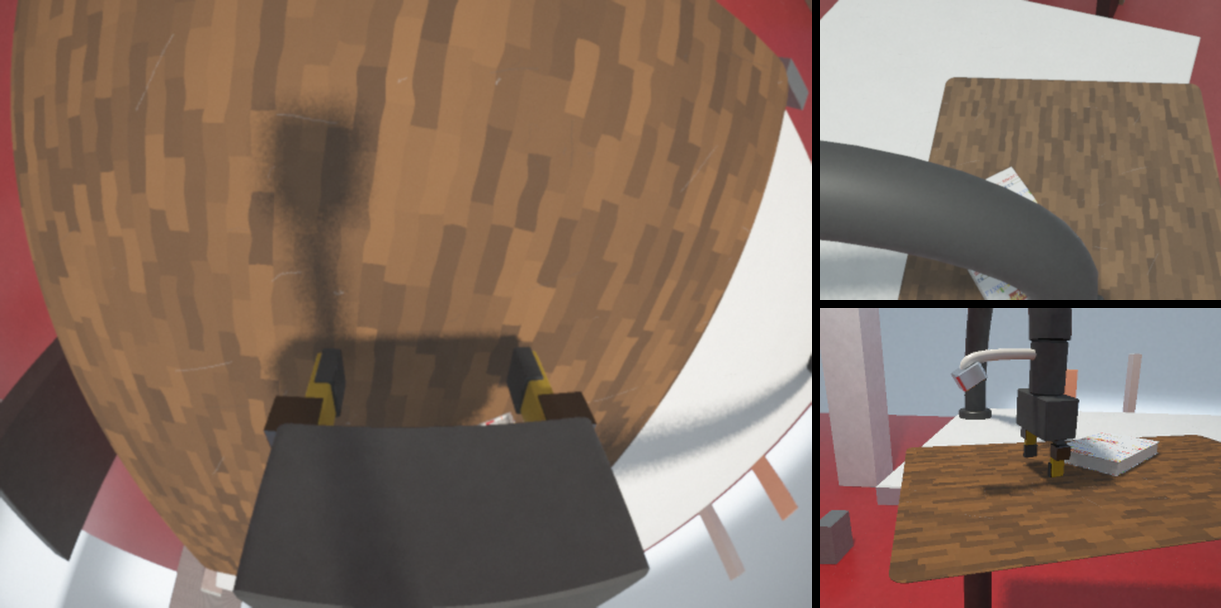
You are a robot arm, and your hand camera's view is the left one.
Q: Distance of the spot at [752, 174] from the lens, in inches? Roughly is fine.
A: I'd estimate 5 inches.
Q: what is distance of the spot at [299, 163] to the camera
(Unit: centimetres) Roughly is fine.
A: Its depth is about 13 centimetres.
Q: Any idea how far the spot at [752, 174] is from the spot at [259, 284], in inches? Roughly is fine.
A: It's about 10 inches.
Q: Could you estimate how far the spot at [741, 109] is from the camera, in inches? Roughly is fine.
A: Around 4 inches.
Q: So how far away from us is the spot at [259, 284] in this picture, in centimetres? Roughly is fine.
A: Approximately 15 centimetres.
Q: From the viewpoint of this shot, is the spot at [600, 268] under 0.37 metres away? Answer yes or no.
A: yes
